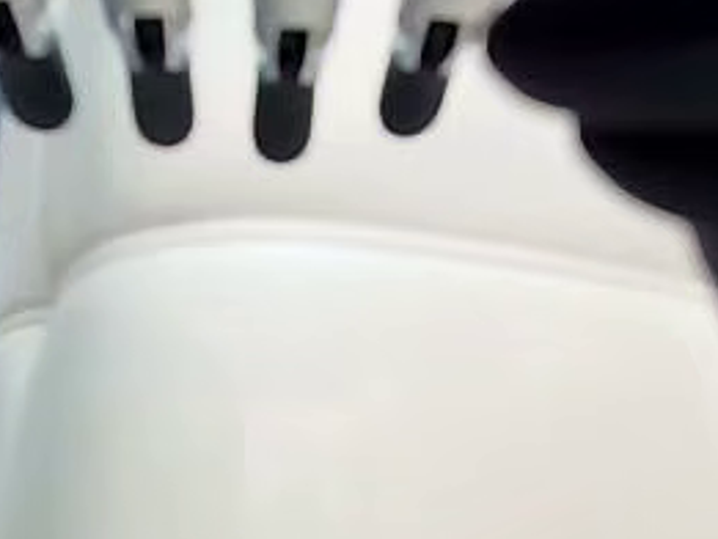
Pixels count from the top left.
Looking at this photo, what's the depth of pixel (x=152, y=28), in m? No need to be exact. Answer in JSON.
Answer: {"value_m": 0.14}
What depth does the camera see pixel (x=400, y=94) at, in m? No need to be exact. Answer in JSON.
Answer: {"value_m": 0.18}
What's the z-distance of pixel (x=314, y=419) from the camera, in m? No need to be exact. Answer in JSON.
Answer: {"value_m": 0.26}
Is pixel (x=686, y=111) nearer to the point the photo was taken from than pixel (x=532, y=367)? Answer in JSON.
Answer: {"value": true}
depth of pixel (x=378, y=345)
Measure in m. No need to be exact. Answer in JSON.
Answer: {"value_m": 0.28}
